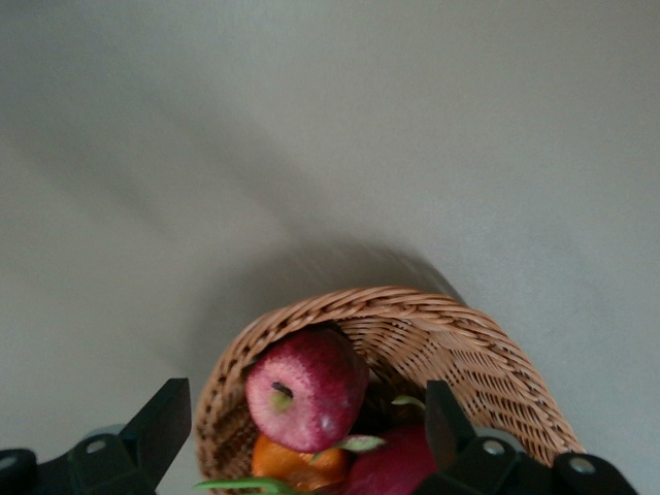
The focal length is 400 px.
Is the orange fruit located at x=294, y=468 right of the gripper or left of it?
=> left
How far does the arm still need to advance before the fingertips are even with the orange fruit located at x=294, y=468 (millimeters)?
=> 94
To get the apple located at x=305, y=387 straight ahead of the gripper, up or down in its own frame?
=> down
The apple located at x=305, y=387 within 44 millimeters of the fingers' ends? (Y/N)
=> N
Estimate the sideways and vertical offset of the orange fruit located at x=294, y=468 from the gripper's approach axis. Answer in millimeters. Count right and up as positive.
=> [-16, -92]
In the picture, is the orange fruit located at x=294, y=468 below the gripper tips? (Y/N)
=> Y
